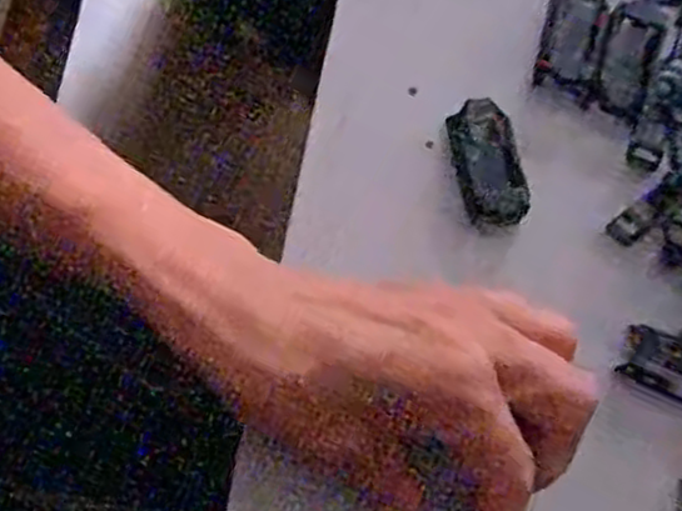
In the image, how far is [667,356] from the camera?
33.7 cm

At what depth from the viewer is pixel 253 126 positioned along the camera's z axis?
0.688 m

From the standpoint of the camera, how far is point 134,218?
0.291 metres

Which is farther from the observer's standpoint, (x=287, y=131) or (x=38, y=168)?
(x=287, y=131)

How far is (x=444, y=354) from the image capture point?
0.865ft

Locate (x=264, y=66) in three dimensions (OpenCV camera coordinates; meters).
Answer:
(-0.059, -0.143, 0.675)

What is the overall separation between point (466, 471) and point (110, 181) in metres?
0.151

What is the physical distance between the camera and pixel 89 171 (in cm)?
30.0

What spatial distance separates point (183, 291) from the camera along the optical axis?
276 mm

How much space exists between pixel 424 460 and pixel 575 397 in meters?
0.052

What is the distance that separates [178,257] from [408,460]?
0.316 ft

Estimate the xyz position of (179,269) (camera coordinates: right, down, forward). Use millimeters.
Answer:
(-51, 4, 278)

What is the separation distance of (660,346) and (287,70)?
0.410 m

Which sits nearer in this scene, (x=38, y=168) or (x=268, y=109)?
(x=38, y=168)

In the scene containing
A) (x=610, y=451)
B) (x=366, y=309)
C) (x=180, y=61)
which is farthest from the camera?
(x=180, y=61)

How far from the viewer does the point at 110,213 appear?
29.0 cm

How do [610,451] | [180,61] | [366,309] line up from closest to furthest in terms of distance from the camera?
1. [366,309]
2. [610,451]
3. [180,61]

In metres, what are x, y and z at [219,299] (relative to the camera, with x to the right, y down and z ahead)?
(-0.038, 0.014, 0.274)

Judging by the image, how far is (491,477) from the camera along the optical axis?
0.275 metres

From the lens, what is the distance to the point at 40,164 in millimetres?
295

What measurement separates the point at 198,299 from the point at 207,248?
2.2 cm
